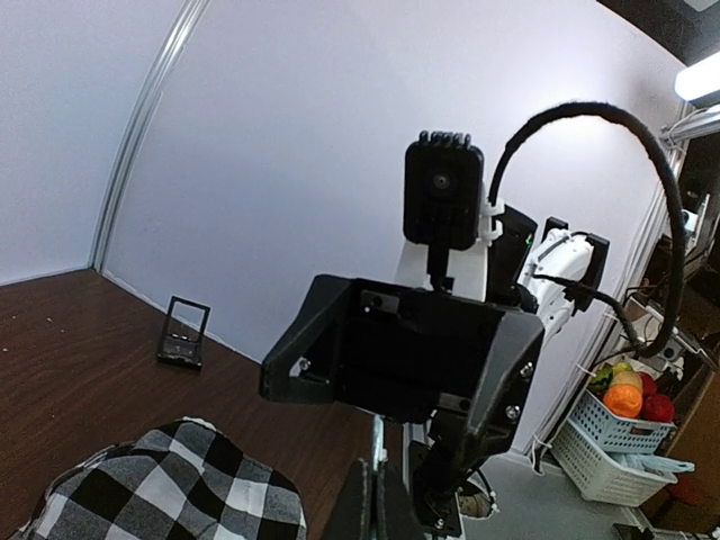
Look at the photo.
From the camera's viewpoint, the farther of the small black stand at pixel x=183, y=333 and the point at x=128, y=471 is the small black stand at pixel x=183, y=333.
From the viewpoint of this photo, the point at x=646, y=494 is 54.9 centimeters away.
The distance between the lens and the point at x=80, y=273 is 59.9 centimeters.
